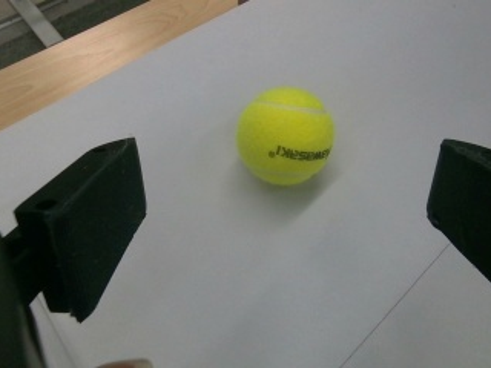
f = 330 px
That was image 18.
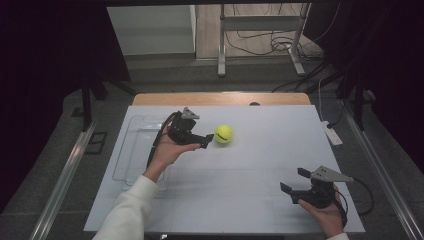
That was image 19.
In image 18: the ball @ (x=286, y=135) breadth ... 0.062 meters
